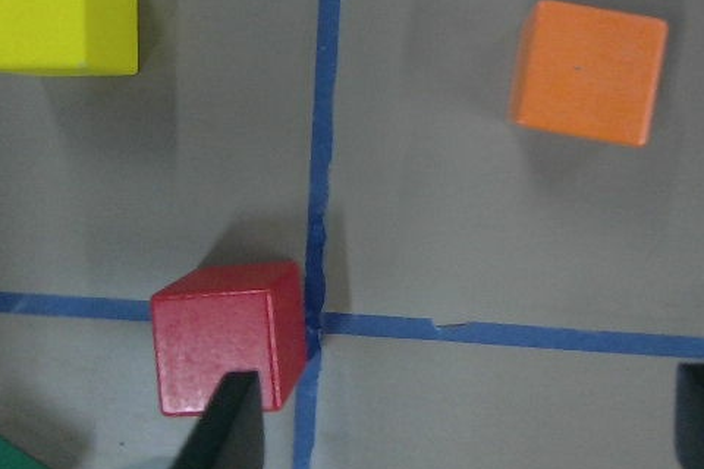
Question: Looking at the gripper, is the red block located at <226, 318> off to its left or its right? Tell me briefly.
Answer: Left, that's it.

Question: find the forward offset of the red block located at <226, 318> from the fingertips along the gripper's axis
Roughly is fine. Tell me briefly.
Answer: 10 centimeters forward.

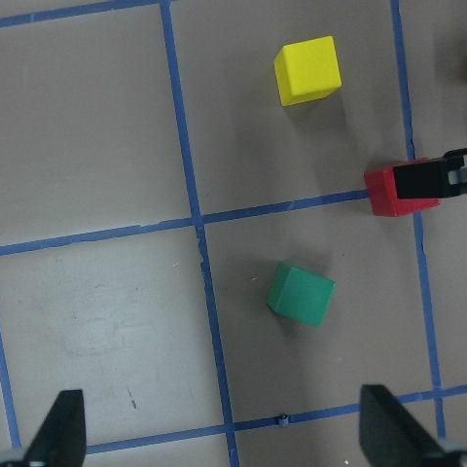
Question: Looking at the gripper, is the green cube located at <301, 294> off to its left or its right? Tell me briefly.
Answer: Right, that's it.

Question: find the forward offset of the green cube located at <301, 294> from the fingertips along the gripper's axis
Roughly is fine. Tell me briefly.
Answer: 28 centimeters forward.

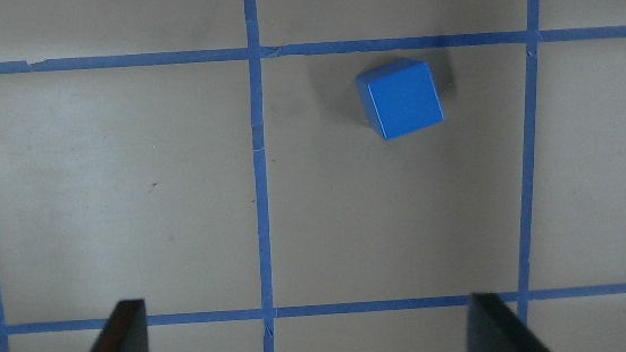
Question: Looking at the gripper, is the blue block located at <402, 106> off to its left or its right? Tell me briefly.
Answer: Right, that's it.

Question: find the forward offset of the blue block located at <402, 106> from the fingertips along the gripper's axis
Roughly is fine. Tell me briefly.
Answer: 25 centimeters forward.

